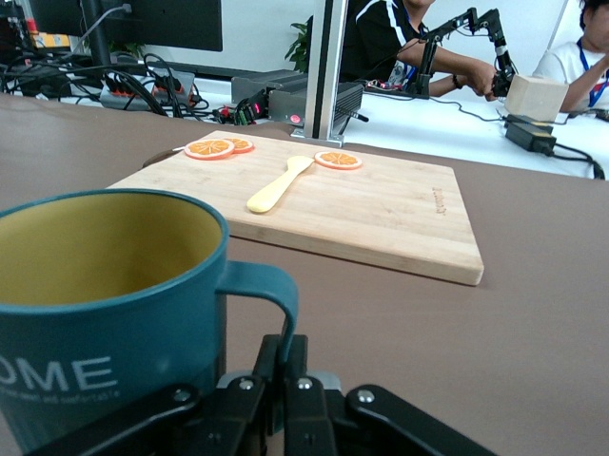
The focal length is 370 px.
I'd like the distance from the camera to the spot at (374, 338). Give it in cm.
About 22.5 centimetres
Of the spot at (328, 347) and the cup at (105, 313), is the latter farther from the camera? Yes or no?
No
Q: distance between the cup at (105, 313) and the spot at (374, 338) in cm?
About 17.0 centimetres
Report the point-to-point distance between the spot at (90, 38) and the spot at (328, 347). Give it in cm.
About 93.1 centimetres
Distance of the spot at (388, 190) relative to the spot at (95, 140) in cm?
About 39.3 centimetres
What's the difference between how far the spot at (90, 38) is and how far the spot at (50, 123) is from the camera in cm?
About 28.2 centimetres
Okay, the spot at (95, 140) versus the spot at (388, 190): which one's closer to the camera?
The spot at (388, 190)
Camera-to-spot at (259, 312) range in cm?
About 23.6 centimetres
